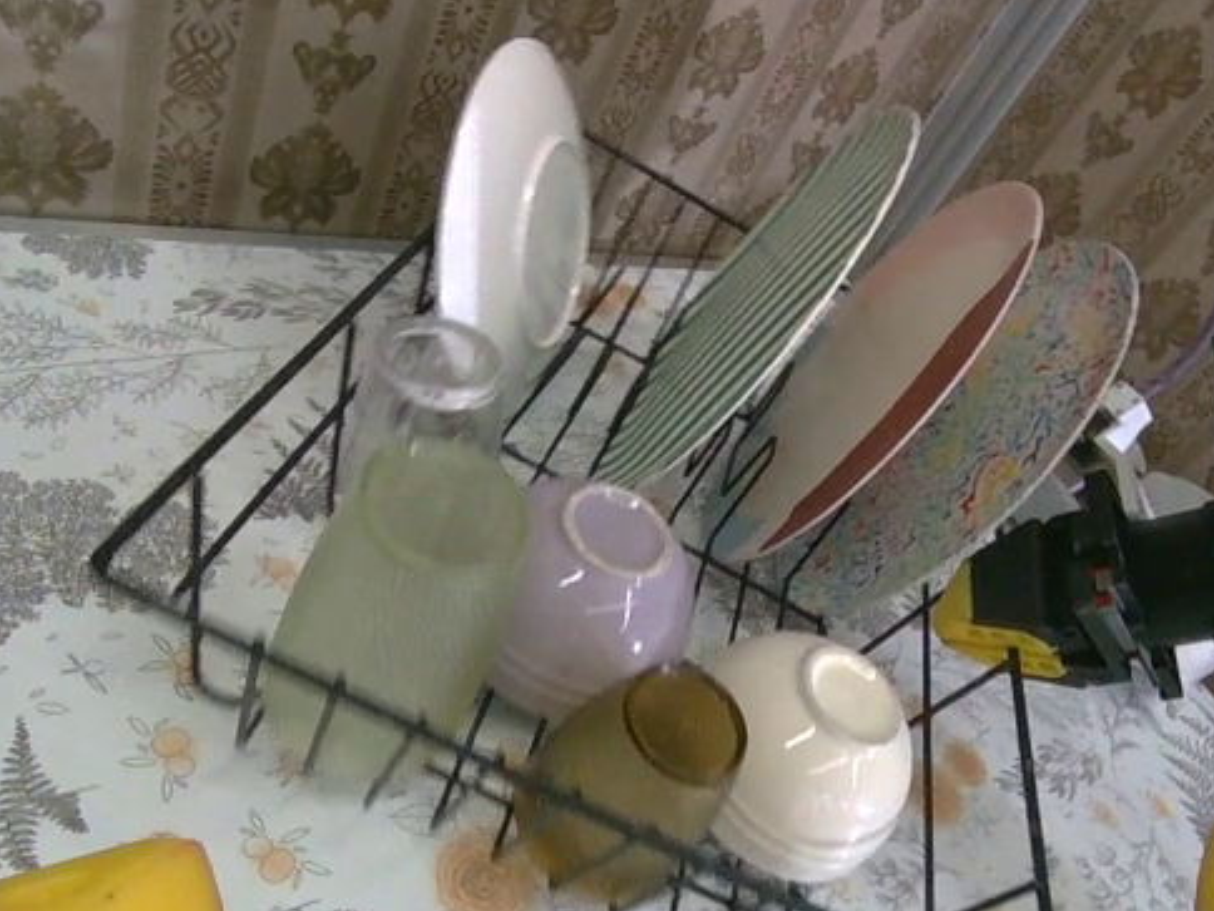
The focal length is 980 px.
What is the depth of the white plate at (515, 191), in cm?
47.4
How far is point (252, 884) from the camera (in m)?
0.34
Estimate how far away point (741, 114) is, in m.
0.76
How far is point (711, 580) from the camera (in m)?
0.56
